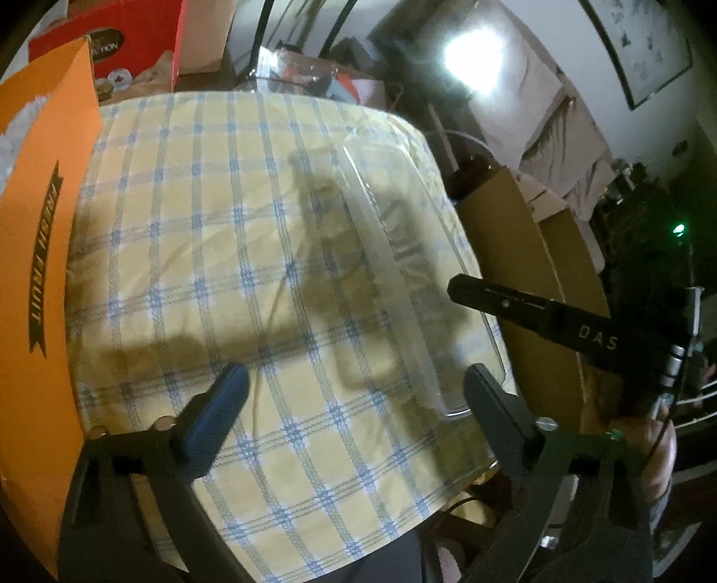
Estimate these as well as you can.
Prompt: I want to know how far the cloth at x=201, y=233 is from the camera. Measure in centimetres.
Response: 15.3

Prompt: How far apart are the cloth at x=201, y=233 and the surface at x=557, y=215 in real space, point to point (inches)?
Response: 21.7

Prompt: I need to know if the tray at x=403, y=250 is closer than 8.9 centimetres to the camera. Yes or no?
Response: no

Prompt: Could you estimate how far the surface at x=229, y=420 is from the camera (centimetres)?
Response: 7.8

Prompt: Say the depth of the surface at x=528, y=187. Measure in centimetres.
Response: 31.8

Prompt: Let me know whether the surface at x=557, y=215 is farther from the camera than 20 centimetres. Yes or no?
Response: yes

